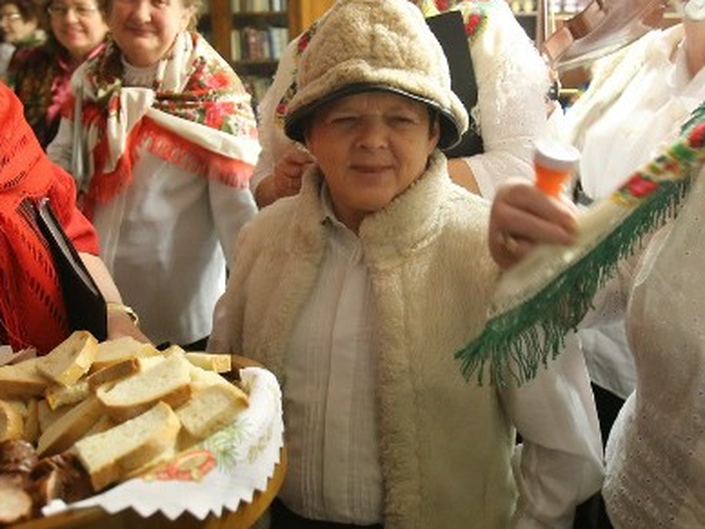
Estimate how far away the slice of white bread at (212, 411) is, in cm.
78.2
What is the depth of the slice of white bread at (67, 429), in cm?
77.0
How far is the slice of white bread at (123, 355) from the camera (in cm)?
89.6
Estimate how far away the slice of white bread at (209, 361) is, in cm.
89.1
